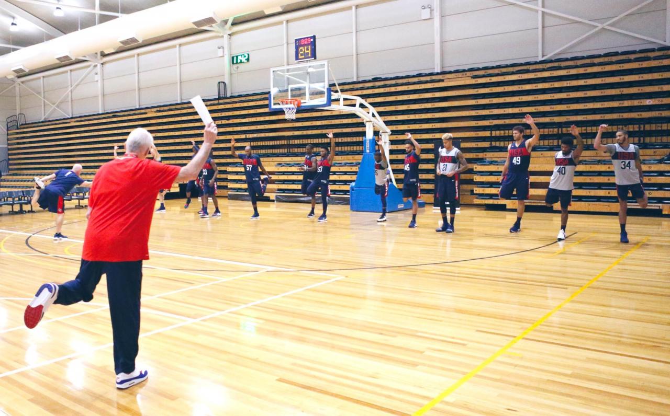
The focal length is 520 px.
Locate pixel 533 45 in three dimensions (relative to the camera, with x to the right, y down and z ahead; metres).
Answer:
(5.25, -4.32, 13.77)

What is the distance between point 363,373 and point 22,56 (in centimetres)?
2166

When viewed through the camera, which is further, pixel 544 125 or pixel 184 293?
pixel 544 125

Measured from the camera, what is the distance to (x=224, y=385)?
9.78ft

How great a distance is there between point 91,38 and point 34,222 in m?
7.37

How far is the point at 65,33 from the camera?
22.3 meters

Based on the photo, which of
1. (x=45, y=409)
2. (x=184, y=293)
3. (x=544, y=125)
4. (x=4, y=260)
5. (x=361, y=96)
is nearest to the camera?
(x=45, y=409)

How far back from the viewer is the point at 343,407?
8.75 feet

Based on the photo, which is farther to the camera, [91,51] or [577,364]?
[91,51]

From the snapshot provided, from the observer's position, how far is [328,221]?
1112cm

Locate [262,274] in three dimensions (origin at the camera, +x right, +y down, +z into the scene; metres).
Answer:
(-0.85, 0.77, 6.08)

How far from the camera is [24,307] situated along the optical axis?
4785 millimetres

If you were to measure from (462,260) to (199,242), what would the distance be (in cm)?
440

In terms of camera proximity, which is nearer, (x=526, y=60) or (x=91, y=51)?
(x=526, y=60)

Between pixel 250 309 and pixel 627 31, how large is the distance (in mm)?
12336

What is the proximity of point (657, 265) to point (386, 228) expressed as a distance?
474 centimetres

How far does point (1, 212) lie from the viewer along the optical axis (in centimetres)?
1539

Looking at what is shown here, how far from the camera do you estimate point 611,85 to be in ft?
40.8

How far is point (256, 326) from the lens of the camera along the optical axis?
13.5ft

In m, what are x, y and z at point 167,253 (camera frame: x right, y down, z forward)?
(-2.48, 0.68, 7.68)

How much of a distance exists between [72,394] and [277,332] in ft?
4.80

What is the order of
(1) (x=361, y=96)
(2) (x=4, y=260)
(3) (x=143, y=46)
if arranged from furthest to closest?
(3) (x=143, y=46) → (1) (x=361, y=96) → (2) (x=4, y=260)

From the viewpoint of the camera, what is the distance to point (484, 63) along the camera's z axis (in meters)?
14.5
